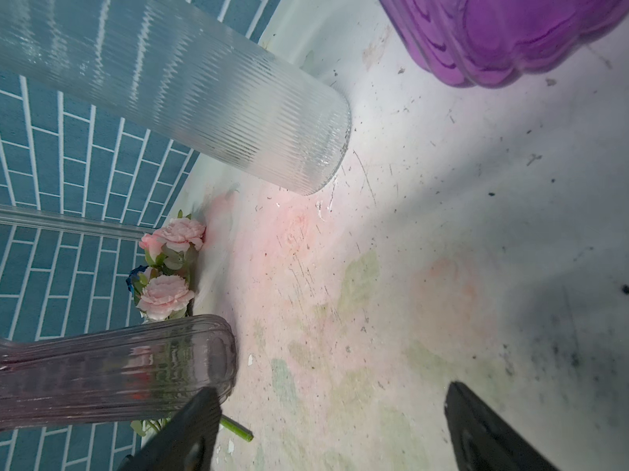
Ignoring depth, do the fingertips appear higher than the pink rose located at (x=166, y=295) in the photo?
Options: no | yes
no
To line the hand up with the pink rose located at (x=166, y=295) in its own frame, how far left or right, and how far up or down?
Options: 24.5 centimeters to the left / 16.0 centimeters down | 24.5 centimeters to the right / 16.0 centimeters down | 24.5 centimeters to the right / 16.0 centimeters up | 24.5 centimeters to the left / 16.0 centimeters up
24.5 centimeters to the left / 16.0 centimeters down
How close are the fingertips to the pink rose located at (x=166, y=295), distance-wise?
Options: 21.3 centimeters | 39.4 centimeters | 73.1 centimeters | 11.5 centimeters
39.4 centimeters
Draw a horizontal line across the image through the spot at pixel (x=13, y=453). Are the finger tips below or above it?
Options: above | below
above
